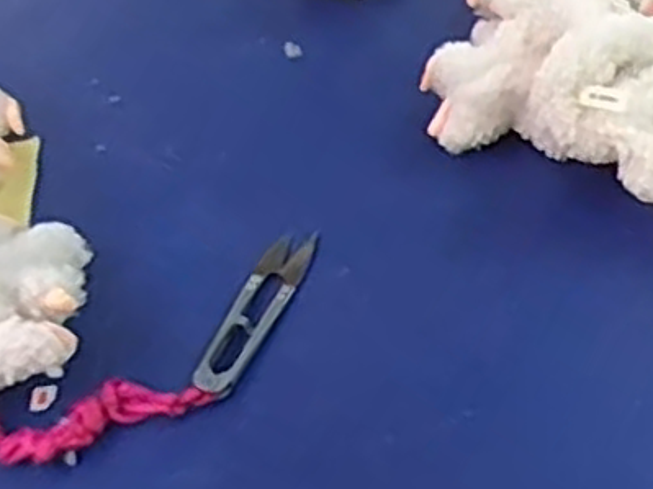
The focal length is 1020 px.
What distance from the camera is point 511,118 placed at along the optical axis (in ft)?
1.827

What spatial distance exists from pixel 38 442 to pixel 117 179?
17.0 cm

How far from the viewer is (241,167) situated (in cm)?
59.2

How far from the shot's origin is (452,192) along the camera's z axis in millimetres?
553

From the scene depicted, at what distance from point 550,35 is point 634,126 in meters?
0.074

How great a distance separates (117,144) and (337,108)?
12.7cm

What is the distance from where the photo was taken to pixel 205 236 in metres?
0.565

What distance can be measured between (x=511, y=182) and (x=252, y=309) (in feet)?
0.511

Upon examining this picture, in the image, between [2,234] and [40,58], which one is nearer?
[2,234]

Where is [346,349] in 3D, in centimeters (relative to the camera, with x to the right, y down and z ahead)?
(1.0, 4.9, 49.0)

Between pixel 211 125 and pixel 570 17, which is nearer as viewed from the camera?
pixel 570 17

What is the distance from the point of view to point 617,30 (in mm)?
495

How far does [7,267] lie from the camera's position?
50.1cm

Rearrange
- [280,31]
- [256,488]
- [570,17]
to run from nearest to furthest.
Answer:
[256,488] < [570,17] < [280,31]

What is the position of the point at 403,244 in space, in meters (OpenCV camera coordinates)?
(0.040, 0.000, 0.530)

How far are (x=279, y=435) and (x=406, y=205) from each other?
0.475 feet

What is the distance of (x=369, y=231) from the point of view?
1.788ft

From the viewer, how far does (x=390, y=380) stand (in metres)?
0.479

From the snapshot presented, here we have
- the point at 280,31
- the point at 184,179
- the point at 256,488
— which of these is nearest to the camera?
the point at 256,488

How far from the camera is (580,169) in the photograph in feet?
1.831

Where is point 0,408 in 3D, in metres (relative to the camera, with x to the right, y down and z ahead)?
(-0.143, 0.072, 0.494)

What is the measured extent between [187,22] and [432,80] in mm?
179

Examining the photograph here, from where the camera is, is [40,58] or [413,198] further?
[40,58]
